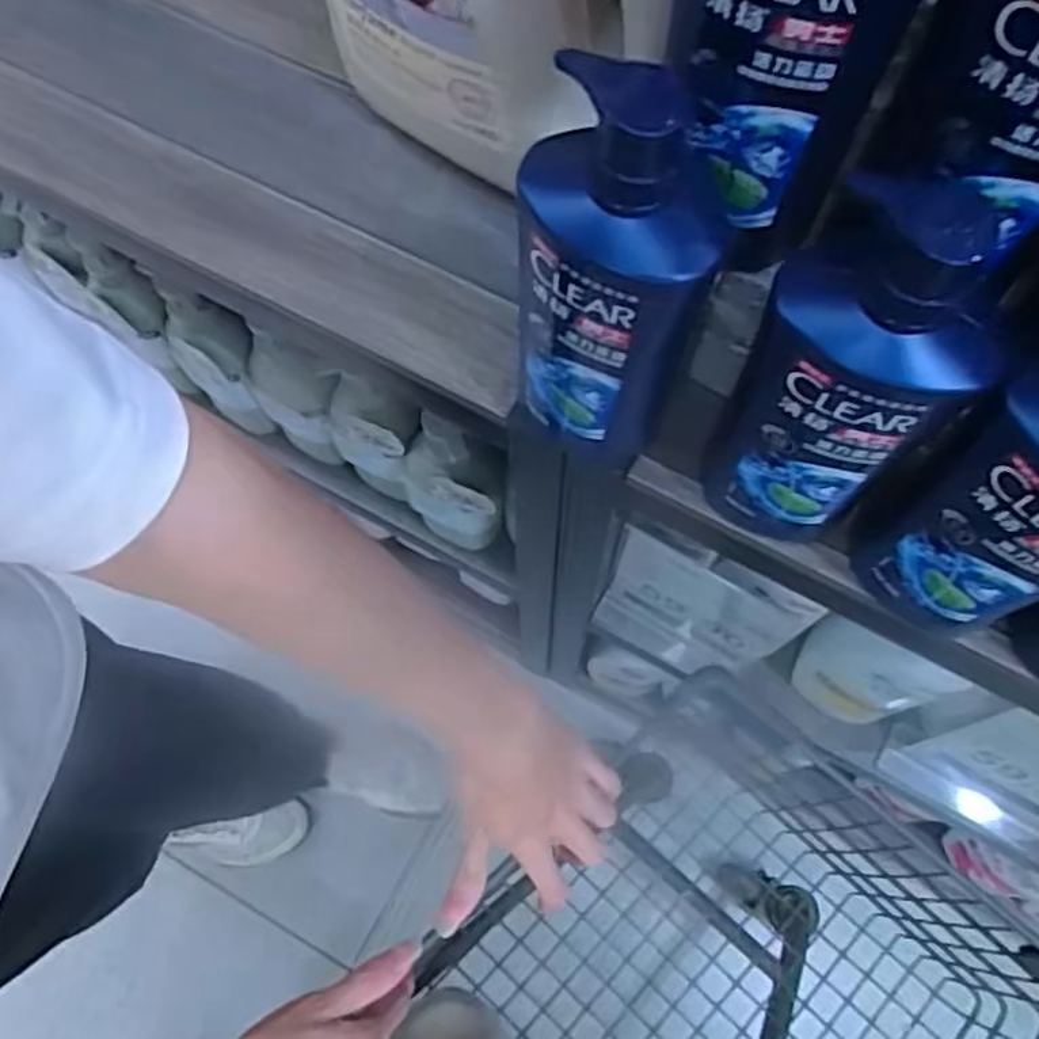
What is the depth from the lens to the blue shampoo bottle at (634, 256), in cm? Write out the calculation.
Edge pixels: (615, 59), (615, 466)
Actual size across the view ≈ 18.8 cm
Apparent size = 466 − 59 = 407 px
Focal length ≈ 860 px
Distance from the camera = focal length × actual size / apparent size = 860 × 18.8 / 407 = 39.7 cm
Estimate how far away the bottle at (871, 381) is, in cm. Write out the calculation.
Edge pixels: (938, 181), (803, 541)
Actual size across the view ≈ 17.0 cm
Apparent size = √((938 − 803)² + (541 − 181)²) = 384 px
Distance from the camera = focal length × actual size / apparent size = 860 × 17.0 / 384 = 38.1 cm
